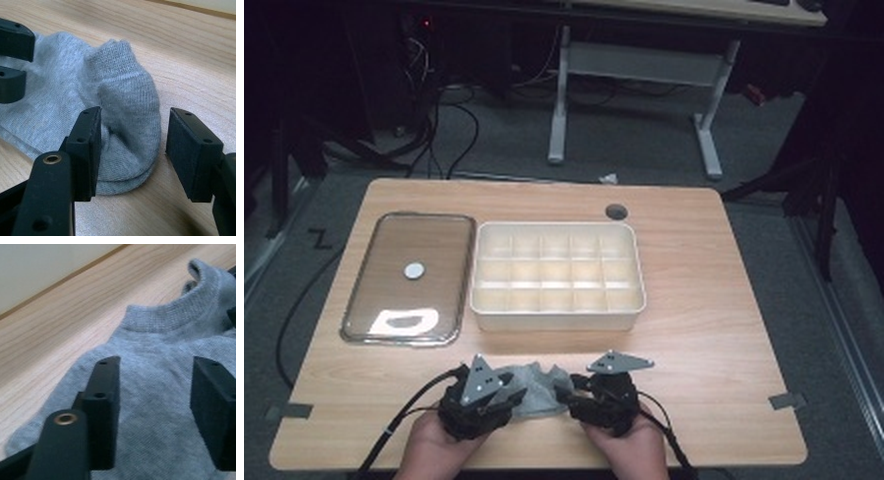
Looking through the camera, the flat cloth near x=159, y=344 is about 0.133 meters away.
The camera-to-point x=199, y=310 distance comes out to 0.131 meters.
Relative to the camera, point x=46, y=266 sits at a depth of 0.162 meters.
